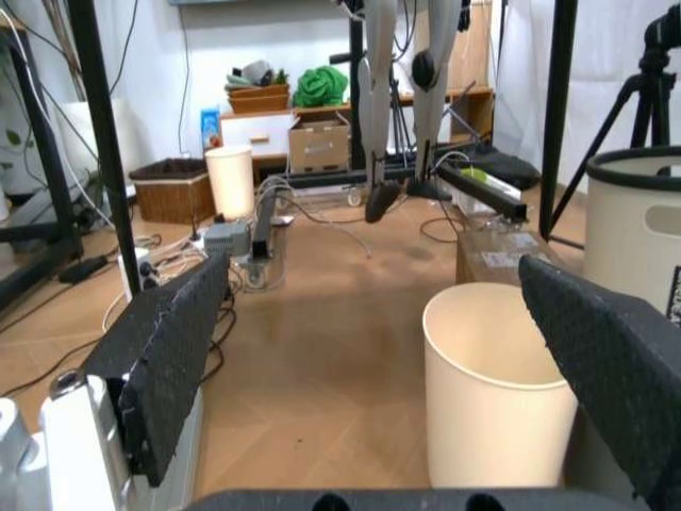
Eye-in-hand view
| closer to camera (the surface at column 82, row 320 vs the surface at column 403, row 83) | The surface at column 82, row 320 |
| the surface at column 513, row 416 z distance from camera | 0.42 m |
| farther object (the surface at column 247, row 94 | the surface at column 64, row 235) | The surface at column 247, row 94 |
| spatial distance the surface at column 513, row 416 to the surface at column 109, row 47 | 2.83 m |
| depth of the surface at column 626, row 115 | 1.42 m |
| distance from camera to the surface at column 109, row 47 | 2.28 m |
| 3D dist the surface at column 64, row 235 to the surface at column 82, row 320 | 0.59 m |
